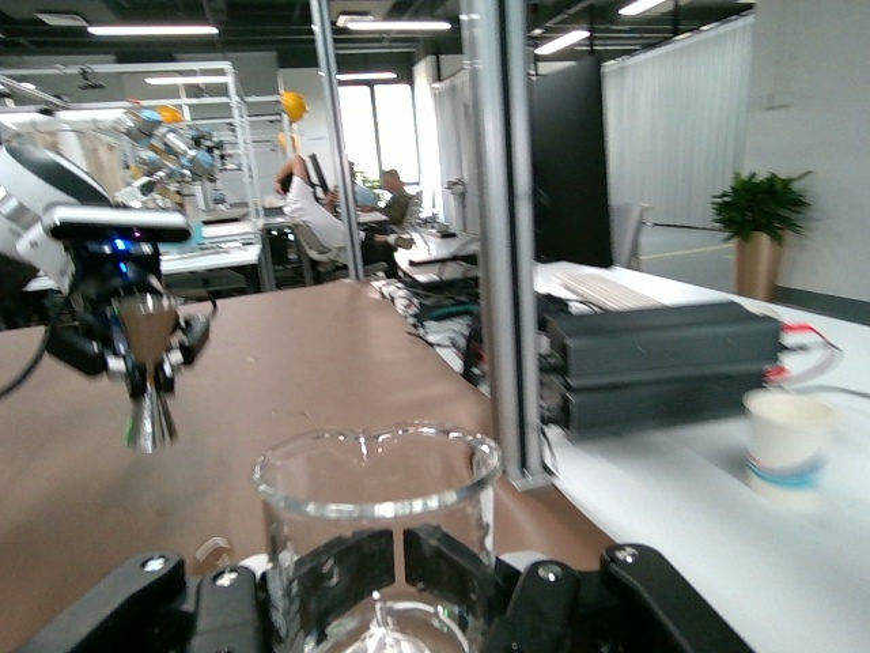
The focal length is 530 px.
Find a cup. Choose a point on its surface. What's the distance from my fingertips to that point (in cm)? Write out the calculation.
Where the fingertips would meet: at (403, 520), depth ≈ 16.4 cm
Cup: at (378, 516), depth ≈ 9.7 cm
Forward = object depth - fingertip depth = 9.7 - 16.4 = -6.7 cm
Right of the fingertips ≈ 0.0 cm
Down from the fingertips ≈ -2.5 cm
Straight-line distance = √(forward² + right² + down²) = √((-6.7)² + 0.0² + (-2.5)²) = 7.2 cm
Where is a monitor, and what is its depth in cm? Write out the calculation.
Pixel: (568, 159)
Opposite edges: (562, 70), (574, 261)
Span in the image = √((574 - 562)² + (261 - 70)²) = 191 px
Actual span ≈ 31.1 cm
Depth = focal length · actual span / span in the image = 530 · 31.1 / 191 = 86.3 cm
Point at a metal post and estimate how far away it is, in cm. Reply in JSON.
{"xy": [321, 26], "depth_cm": 139.8}
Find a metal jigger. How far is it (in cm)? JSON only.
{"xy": [150, 316], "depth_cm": 43.9}
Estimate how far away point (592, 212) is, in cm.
86.4
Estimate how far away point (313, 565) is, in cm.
9.9
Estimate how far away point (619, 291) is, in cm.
120.1
